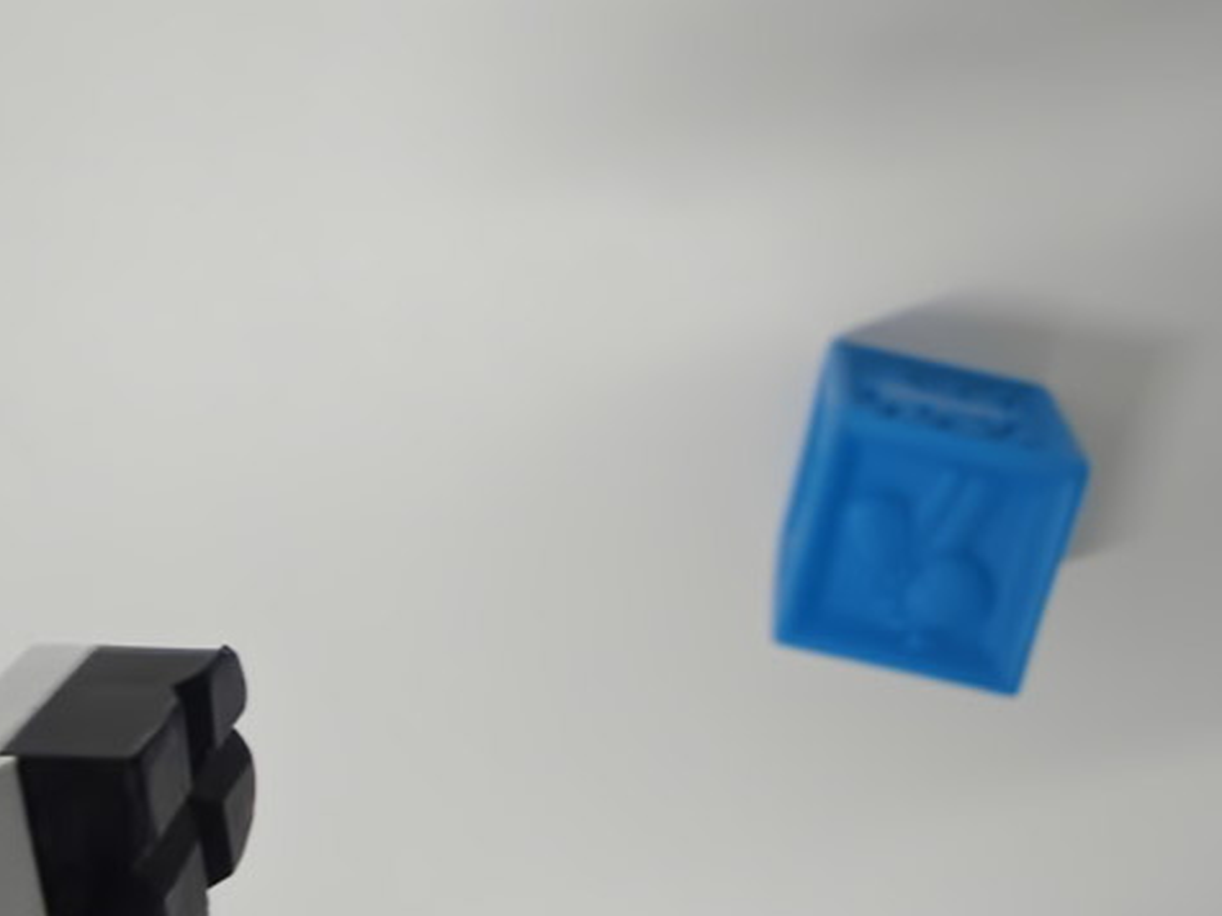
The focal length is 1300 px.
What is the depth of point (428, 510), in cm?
32.0
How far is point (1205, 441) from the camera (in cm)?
31.0
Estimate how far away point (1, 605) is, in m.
0.331
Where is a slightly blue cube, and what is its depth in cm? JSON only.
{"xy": [940, 485], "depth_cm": 26.5}
